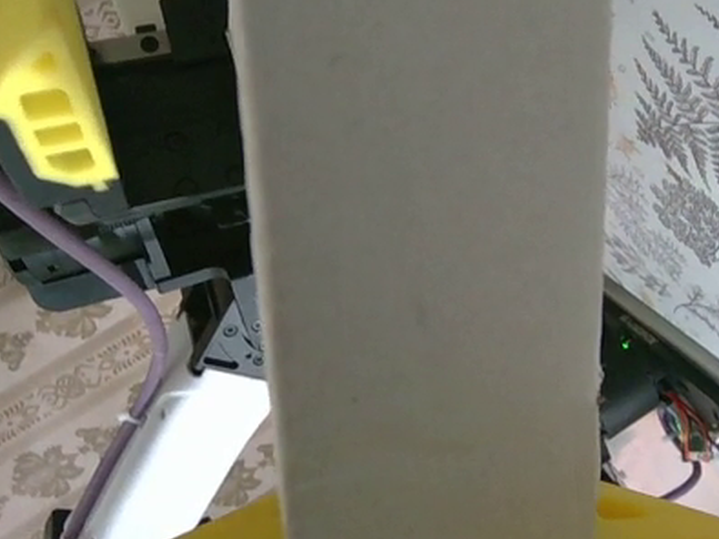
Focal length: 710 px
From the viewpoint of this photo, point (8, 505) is 82.2 cm away.
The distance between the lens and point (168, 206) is 23.7 cm.
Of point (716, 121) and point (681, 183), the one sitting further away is point (681, 183).
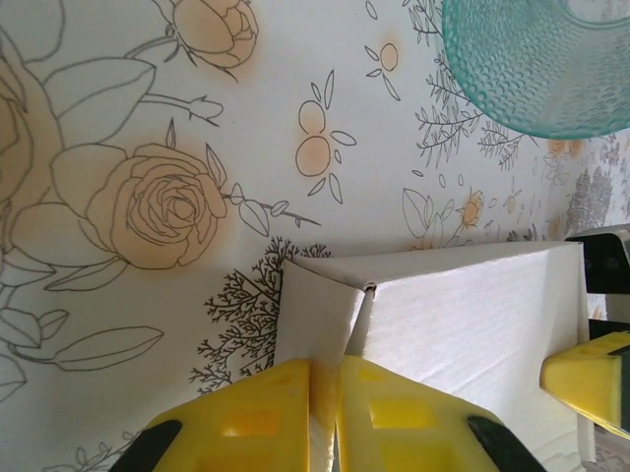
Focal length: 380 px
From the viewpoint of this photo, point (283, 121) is 9.6 cm away.
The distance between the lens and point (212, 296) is 9.3 cm.
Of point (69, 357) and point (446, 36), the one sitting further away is point (446, 36).
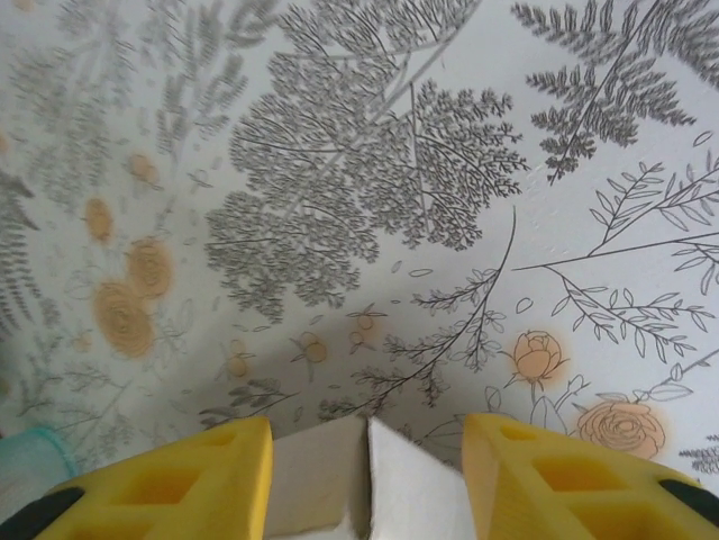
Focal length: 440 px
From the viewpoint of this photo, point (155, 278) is 22.3 cm away.
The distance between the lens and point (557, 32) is 13.0 cm.
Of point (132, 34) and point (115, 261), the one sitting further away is point (115, 261).
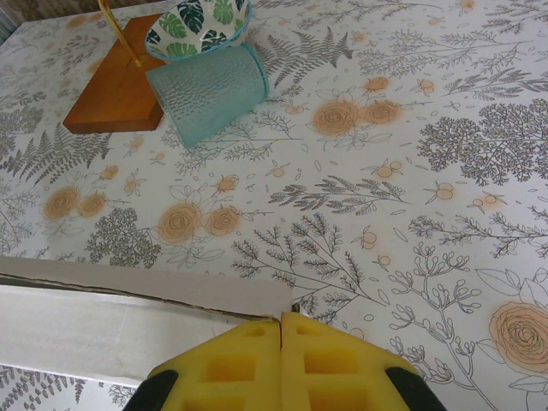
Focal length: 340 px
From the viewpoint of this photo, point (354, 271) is 23.6 cm away.
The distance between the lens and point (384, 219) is 25.0 cm.
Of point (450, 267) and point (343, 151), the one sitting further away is point (343, 151).
